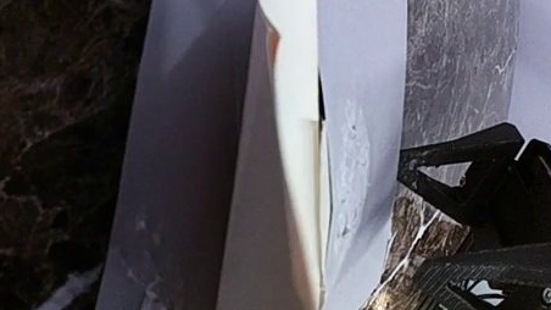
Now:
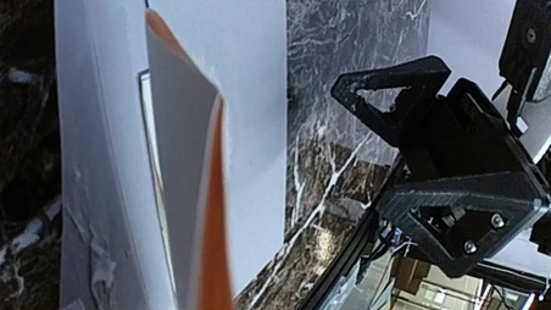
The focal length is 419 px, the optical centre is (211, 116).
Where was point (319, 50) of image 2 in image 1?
[423, 95]
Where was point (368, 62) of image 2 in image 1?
[461, 113]
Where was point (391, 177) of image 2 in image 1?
[468, 237]
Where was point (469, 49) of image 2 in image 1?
out of view
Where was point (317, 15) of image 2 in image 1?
[423, 57]
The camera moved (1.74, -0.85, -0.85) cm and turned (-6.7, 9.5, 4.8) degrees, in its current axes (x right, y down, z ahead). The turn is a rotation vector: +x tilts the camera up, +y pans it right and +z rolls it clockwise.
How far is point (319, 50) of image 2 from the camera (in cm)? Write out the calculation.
In image 1: (423, 95)
Lens distortion: too large to triangulate
Depth by eye ≈ 24.7 cm
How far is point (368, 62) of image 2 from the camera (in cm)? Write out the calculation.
In image 1: (461, 113)
Lens distortion: too large to triangulate
Depth by eye ≈ 34.1 cm
